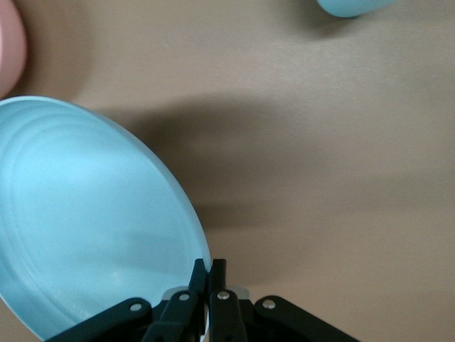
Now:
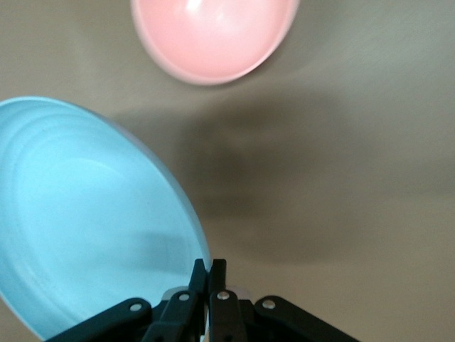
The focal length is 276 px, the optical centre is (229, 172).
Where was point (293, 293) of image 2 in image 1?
hidden
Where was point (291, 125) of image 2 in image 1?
hidden
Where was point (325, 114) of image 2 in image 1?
hidden
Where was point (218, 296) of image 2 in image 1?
on the gripper
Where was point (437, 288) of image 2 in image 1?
hidden
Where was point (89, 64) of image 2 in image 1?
out of view
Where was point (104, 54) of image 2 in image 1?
out of view
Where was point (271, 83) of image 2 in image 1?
hidden
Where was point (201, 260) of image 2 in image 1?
on the gripper
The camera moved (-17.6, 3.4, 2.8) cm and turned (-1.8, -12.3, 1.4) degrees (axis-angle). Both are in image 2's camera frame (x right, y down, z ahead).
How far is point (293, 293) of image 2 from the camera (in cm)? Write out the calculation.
In image 1: hidden, so can't triangulate
Depth by eye ~ 33.8 cm
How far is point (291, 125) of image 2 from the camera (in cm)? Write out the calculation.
In image 1: hidden, so can't triangulate
Depth by eye ~ 28.0 cm
